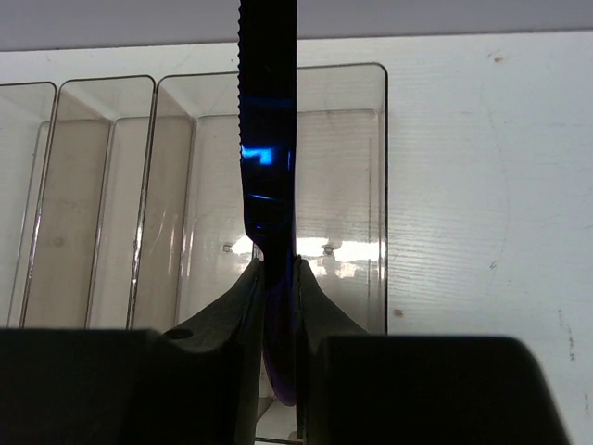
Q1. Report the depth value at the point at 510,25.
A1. The range from the camera to the point at 510,25 is 27.3 centimetres.

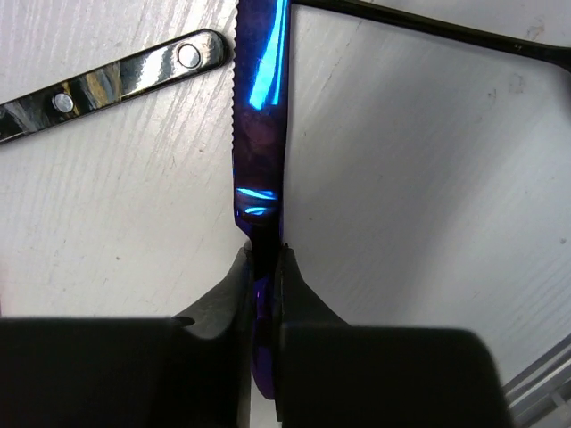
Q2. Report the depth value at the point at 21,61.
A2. The range from the camera to the point at 21,61 is 11.8 centimetres.

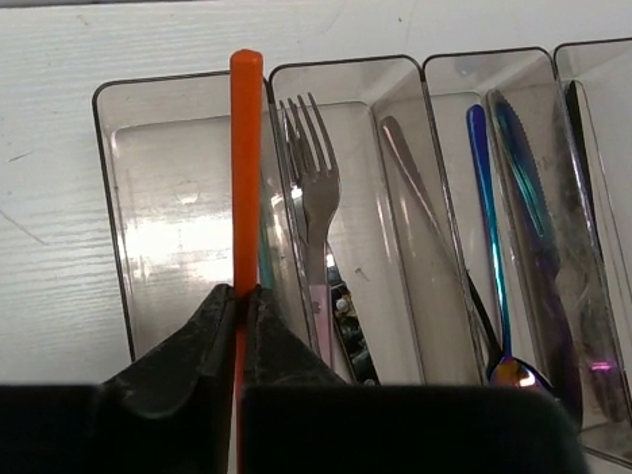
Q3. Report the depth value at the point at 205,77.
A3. The range from the camera to the point at 205,77 is 23.5 centimetres.

